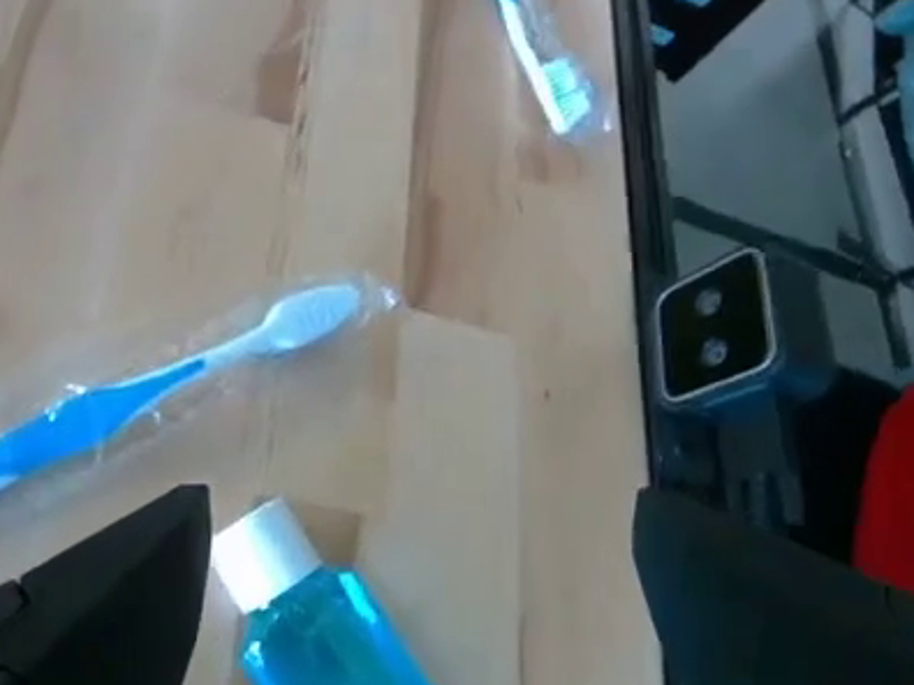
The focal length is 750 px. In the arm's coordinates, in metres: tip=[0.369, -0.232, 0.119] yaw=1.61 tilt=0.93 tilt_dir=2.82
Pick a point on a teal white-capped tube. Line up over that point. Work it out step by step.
Teal white-capped tube: pixel (345, 683)
Spot straight below the gripper: (242, 630)
Error right in the image ≈ 0.025 m
Error up in the image ≈ -0.011 m
Image right, in the arm's axes = (cos(yaw), sin(yaw)) = (cos(1.61), sin(1.61)) = (-0.039, 0.999)
Image up, in the arm's axes = (-sin(yaw), cos(yaw)) = (-0.999, -0.039)
Move = error right × image right + error up × image up = 0.025 × (-0.039, 0.999) + (-0.011) × (-0.999, -0.039) = (0.010, 0.025) m
New position = tip + move = (0.369, -0.232) + (0.010, 0.025) = (0.379, -0.207) m
Distance to move = √(0.010² + 0.025²) = 0.027 m
Already lined up (within 0.02 m)? 0.027 ≥ 0.02, so no
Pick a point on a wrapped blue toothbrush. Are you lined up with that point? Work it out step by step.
Wrapped blue toothbrush: pixel (68, 415)
Spot straight below the gripper: (242, 630)
Error right in the image ≈ -0.047 m
Error up in the image ≈ 0.046 m
Image right, in the arm's axes = (cos(yaw), sin(yaw)) = (cos(1.61), sin(1.61)) = (-0.039, 0.999)
Image up, in the arm's axes = (-sin(yaw), cos(yaw)) = (-0.999, -0.039)
Move = error right × image right + error up × image up = -0.047 × (-0.039, 0.999) + 0.046 × (-0.999, -0.039) = (-0.044, -0.049) m
New position = tip + move = (0.369, -0.232) + (-0.044, -0.049) = (0.325, -0.281) m
Distance to move = √((-0.044)² + (-0.049)²) = 0.066 m
Lined up (within 0.02 m)? 0.066 ≥ 0.02, so no
